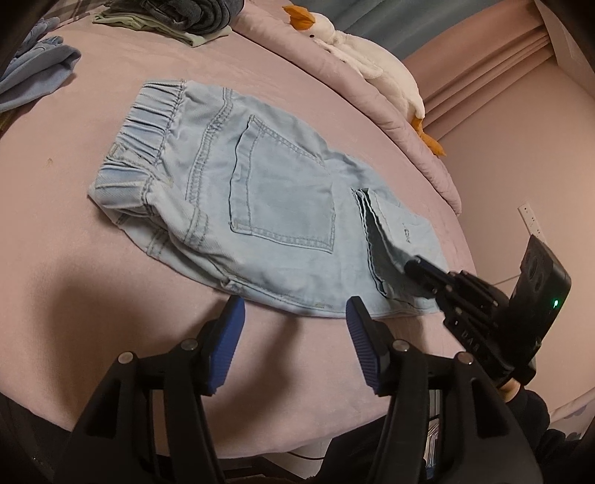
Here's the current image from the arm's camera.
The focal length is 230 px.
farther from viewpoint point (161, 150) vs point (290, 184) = Point (290, 184)
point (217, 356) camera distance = 72mm
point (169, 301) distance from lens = 106mm
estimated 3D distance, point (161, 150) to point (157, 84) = 54mm
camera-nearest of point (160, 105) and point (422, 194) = Point (160, 105)
